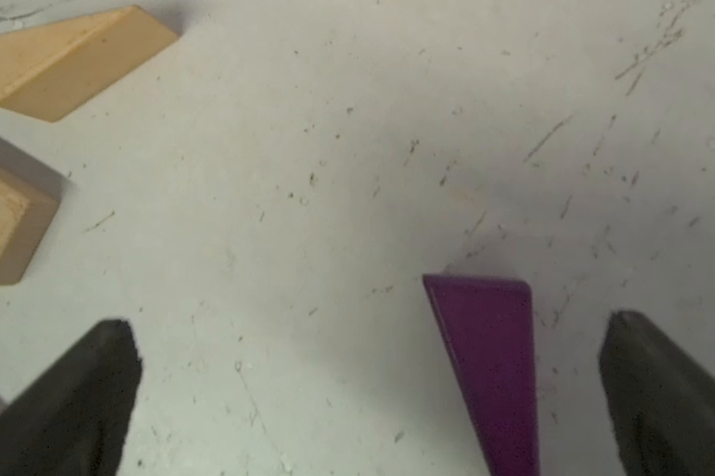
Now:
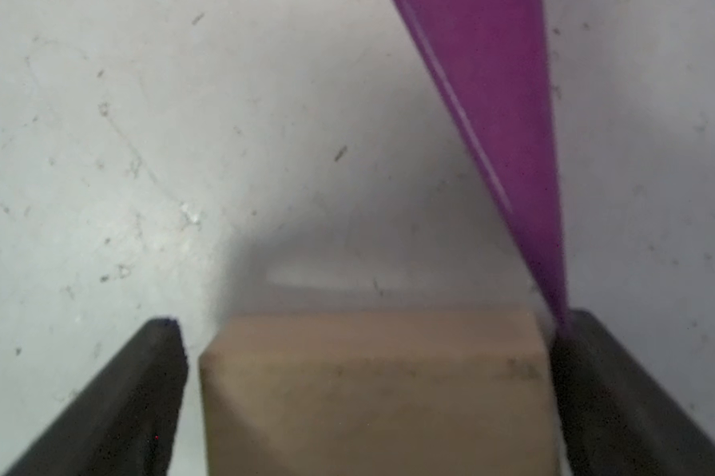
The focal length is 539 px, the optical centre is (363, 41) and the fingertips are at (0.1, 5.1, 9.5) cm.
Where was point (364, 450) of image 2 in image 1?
out of view
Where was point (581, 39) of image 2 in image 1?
[572, 380]
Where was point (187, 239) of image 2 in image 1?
out of view
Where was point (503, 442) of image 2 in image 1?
out of view
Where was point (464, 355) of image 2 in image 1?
out of view
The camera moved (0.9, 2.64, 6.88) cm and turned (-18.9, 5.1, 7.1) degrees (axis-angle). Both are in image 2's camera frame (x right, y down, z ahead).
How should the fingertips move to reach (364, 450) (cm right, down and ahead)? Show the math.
Same point in image 1: out of view, so can't triangulate
Depth by eye: about 8.4 cm
Right of the camera: about 0.0 cm
Down from the camera: about 6.0 cm
Offset = (right, down, depth) - fingertips = (0.0, 6.0, 8.4) - (0.1, 5.1, 9.5) = (-0.1, 0.9, -1.1) cm
Between the fingers? yes
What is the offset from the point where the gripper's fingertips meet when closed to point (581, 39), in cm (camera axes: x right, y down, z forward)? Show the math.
Same point in image 1: (572, 380)
Lens distortion: small, but non-square pixels can throw off triangulation
Depth by eye: about 9.8 cm
Right of the camera = (x - centre x) * depth / focal length = (581 - 363) * 9.8 / 539 = 4.0 cm
Down from the camera = (y - centre y) * depth / focal length = (39 - 41) * 9.8 / 539 = 0.0 cm
Offset = (right, down, depth) - fingertips = (4.0, 0.0, 9.8) - (0.1, 5.1, 9.5) = (3.9, -5.1, 0.3) cm
Between the fingers? no
